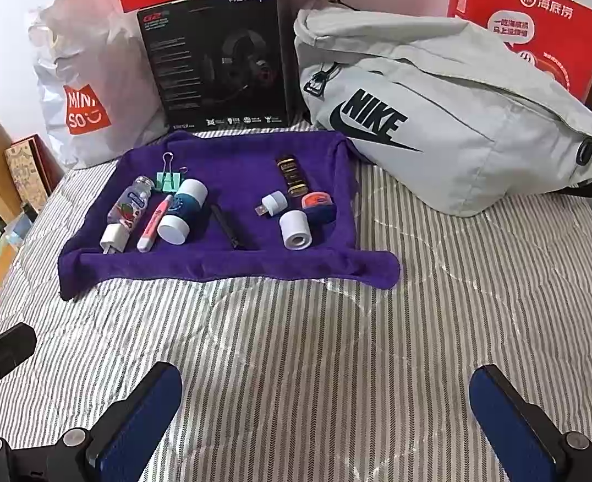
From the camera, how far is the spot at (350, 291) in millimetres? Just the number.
322
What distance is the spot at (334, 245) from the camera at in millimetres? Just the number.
316
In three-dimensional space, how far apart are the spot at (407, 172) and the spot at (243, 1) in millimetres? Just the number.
314
